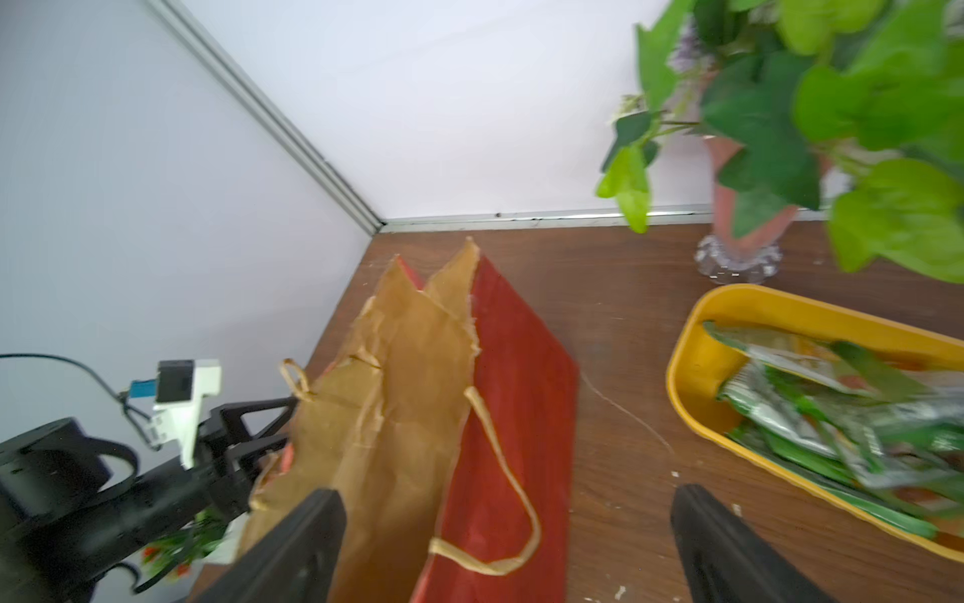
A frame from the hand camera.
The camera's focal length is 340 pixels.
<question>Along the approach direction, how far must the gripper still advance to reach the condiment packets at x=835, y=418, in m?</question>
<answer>Around 0.152 m</answer>
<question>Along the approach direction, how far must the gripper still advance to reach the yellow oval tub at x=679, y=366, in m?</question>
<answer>Around 0.236 m</answer>
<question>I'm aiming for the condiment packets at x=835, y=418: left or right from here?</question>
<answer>Right</answer>
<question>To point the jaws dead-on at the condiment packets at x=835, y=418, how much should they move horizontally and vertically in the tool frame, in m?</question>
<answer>0.284 m right; 0.119 m down</answer>
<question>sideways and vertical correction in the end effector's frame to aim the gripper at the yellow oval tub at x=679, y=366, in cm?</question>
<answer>19.6 cm right; 13.1 cm down</answer>
